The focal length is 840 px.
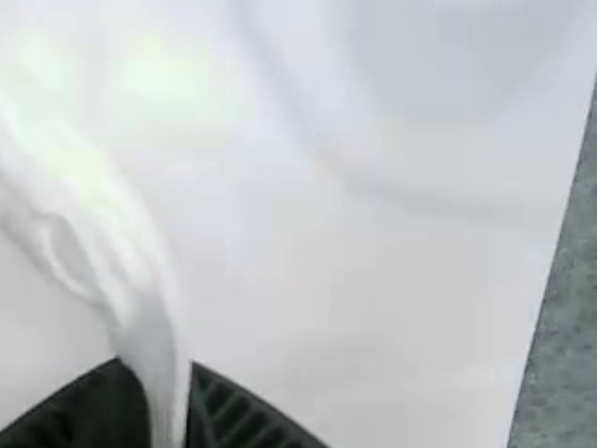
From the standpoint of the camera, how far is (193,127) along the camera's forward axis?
5.97 inches

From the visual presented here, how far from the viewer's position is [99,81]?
143 mm

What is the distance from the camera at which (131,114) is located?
146 millimetres

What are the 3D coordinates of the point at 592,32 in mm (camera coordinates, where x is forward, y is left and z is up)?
(181, -58, 38)

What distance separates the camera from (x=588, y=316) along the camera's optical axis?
0.222 m

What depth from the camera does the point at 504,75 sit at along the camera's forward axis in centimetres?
17.7

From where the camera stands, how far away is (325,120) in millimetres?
162

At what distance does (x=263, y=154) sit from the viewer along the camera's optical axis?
159 millimetres

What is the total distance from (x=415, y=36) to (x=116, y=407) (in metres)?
0.091

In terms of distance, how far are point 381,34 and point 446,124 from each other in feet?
0.081

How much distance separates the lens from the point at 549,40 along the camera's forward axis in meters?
0.178

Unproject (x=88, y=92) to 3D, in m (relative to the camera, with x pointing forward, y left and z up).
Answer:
(0.142, 0.036, 0.023)

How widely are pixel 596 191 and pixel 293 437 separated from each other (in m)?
0.121

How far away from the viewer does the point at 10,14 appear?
0.437 feet

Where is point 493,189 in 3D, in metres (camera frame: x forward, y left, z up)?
(0.186, -0.040, 0.007)
